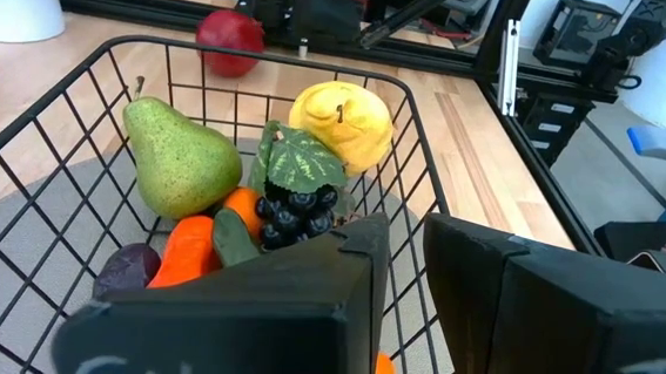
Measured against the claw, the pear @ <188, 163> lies left.
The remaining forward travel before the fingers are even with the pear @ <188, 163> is fourteen centimetres.
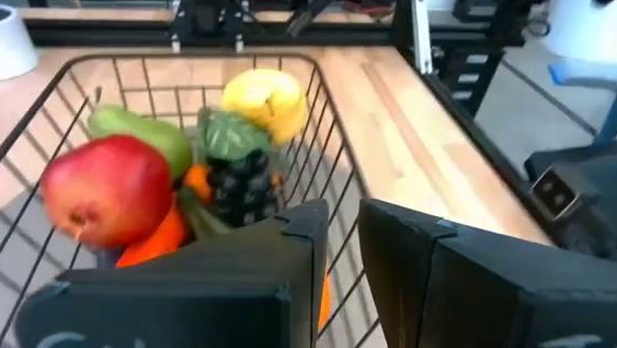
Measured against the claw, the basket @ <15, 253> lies left.
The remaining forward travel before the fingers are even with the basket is fifteen centimetres.
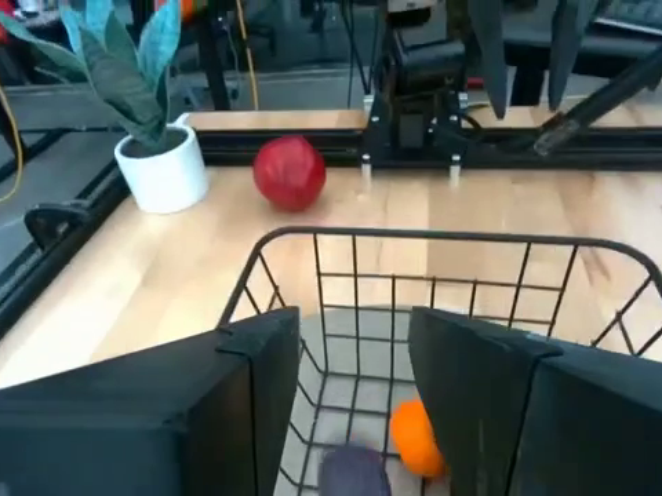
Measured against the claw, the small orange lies right.
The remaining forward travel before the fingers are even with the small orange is eleven centimetres.
